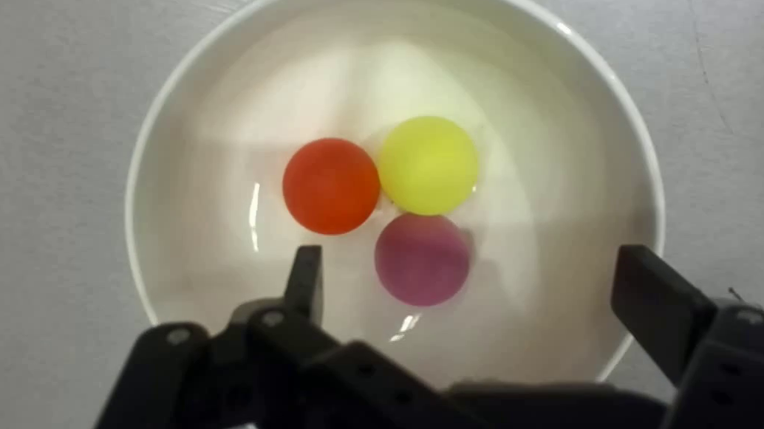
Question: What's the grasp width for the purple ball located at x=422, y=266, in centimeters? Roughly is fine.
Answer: 4 cm

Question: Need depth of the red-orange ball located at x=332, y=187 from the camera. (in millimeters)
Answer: 204 mm

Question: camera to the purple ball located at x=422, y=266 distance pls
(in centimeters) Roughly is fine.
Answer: 21 cm

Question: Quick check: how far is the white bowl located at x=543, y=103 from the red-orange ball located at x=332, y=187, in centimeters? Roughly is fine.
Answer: 8 cm

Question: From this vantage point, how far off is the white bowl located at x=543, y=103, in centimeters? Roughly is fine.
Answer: 19 cm

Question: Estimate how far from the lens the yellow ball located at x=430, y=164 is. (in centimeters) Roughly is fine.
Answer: 20 cm

